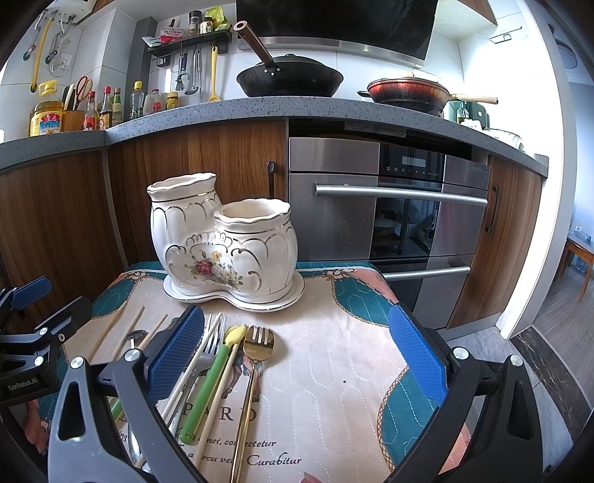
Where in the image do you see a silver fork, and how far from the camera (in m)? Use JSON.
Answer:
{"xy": [208, 356], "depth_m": 0.195}

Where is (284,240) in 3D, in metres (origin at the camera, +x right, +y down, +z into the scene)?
(-0.010, -0.003, 0.227)

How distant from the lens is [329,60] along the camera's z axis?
2.636 feet

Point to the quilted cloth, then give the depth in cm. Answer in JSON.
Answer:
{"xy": [334, 371], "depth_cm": 18.1}

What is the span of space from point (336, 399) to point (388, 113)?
0.497 m

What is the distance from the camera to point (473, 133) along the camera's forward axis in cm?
40.4

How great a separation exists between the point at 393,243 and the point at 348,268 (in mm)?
267

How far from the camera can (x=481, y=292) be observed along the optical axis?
639mm

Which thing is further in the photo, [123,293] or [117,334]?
[123,293]

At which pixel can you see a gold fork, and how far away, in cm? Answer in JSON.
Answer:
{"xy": [257, 349], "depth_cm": 18.9}

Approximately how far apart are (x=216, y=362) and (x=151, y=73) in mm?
1295

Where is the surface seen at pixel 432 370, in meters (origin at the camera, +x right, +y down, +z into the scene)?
(0.050, 0.046, 0.062)

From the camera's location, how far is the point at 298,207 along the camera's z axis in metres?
0.500

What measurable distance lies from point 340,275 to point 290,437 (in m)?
0.238

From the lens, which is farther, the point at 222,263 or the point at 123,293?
the point at 123,293

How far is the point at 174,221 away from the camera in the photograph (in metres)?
0.210

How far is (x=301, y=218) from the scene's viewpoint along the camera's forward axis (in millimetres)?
510

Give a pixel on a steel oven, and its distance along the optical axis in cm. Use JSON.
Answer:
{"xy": [390, 216], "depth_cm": 51.8}

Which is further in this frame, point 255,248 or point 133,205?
point 133,205

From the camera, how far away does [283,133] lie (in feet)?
1.433

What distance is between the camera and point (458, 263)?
22.88 inches

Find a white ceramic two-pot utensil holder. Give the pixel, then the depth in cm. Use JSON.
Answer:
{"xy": [222, 241], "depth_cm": 21.9}

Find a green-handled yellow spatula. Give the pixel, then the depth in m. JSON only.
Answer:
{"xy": [211, 382], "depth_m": 0.163}
